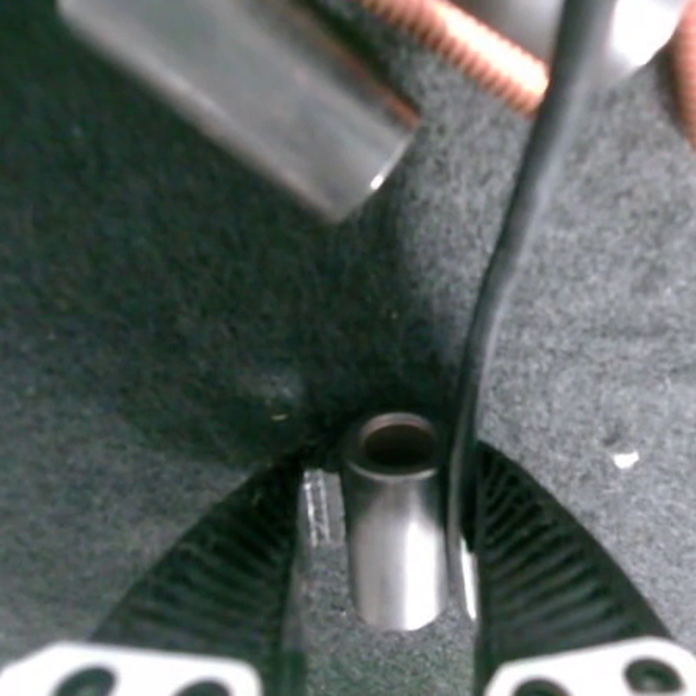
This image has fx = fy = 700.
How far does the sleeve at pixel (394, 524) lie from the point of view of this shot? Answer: 11.8 cm.
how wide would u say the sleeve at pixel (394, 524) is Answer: 1.7 cm.
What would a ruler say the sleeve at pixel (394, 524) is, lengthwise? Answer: 4.2 cm.
